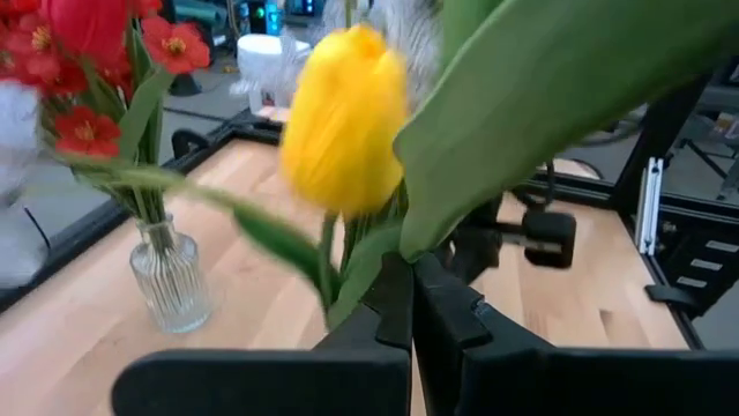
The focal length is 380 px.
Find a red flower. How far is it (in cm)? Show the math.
Location: (88, 131)
Edge pixels: (84, 154), (89, 110)
Size in pixels = √((89 - 84)² + (154 - 110)²) = 44 px
Actual size ≈ 2.7 cm
Depth = focal length · actual size / size in pixels = 380 · 2.7 / 44 = 23.3 cm
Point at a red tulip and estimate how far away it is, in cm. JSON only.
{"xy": [88, 22], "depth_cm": 18.0}
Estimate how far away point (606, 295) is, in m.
0.483
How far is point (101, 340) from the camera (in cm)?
37.1
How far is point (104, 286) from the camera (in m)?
0.425
